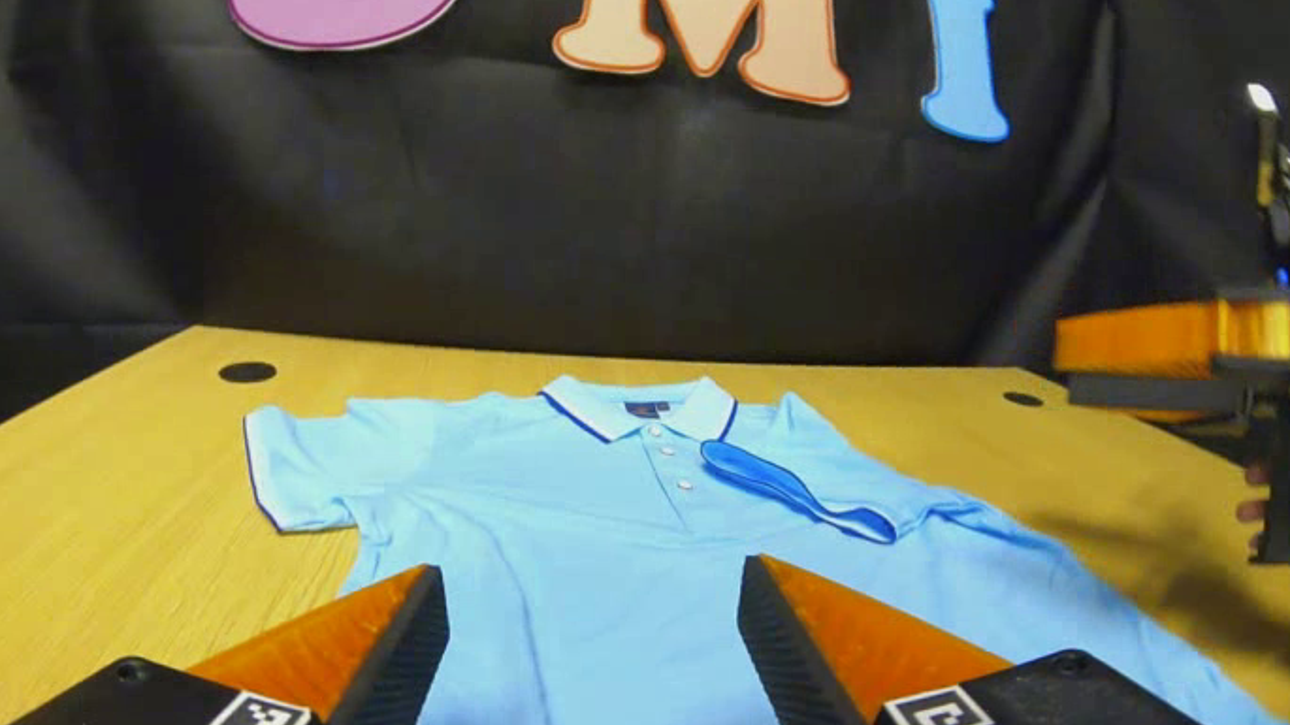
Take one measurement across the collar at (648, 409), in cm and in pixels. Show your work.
Real size ≈ 13.7 cm
Edge pixels: (556, 408), (735, 410)
Size in the image = √((735 − 556)² + (410 − 408)²) = 179 px
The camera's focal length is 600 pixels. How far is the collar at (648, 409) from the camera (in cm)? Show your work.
Depth = focal length × real size / size in the image = 600 × 13.7 / 179 = 45.9 cm
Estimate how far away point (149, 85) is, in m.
0.47
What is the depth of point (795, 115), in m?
0.58
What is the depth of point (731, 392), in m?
0.54
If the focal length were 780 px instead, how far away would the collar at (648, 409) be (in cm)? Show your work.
Depth = focal length × real size / size in the image = 780 × 13.7 / 179 = 59.7 cm
